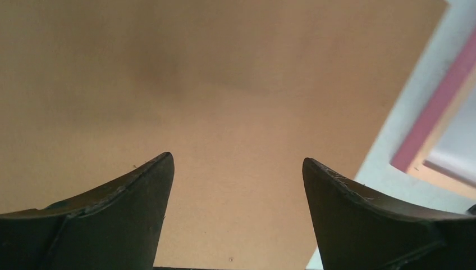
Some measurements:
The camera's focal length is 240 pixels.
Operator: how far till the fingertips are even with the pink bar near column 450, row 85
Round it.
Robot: 11 centimeters
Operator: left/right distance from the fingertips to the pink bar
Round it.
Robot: 21 centimeters right
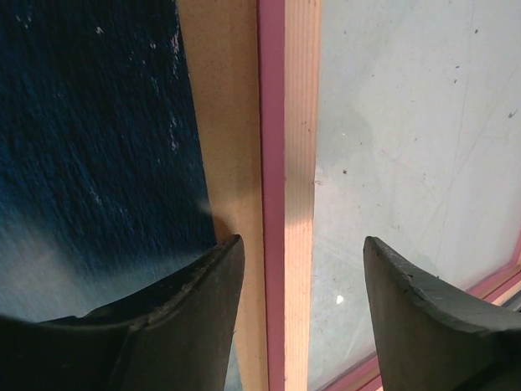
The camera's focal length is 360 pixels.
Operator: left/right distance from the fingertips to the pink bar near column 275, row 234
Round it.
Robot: 1 centimeter left
